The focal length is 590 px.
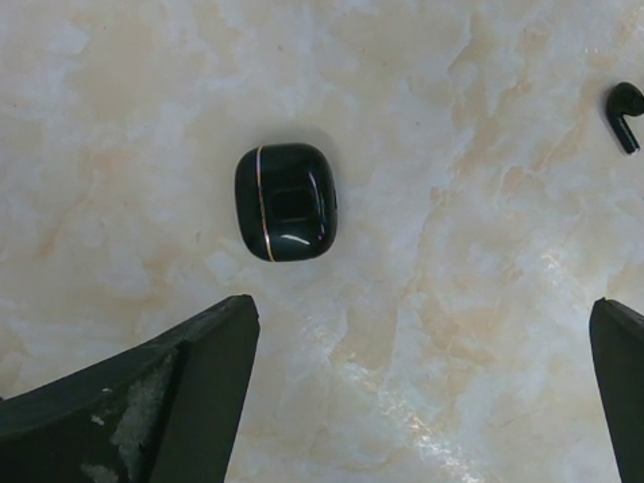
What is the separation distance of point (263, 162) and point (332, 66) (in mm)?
56

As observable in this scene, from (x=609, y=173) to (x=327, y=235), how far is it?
13.2 cm

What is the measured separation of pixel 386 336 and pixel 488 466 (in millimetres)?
84

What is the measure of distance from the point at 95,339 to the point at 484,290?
0.201 metres

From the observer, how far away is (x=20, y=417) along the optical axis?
82 mm

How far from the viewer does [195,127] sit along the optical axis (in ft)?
0.962

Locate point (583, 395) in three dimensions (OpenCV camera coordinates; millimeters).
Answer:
(127, 75, 266)

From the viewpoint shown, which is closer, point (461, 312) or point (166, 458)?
point (166, 458)

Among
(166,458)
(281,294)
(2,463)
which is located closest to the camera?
(2,463)

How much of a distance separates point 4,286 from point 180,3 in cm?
17.2

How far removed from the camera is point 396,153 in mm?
271

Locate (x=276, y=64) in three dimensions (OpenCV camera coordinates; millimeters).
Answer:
(-20, -83, 279)

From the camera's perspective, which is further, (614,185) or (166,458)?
(614,185)

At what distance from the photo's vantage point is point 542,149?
10.03 inches

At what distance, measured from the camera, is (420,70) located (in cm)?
26.3

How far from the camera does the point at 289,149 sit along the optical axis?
26.6 cm

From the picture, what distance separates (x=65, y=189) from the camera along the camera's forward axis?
314 mm

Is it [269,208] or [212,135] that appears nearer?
[269,208]

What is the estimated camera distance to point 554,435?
0.895ft

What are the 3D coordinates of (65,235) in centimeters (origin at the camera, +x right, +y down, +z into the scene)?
(-12.7, -0.3, 31.8)

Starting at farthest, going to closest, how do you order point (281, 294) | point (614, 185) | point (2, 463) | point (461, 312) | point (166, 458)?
point (281, 294) > point (461, 312) > point (614, 185) > point (166, 458) > point (2, 463)

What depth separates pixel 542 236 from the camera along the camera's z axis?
0.855 ft
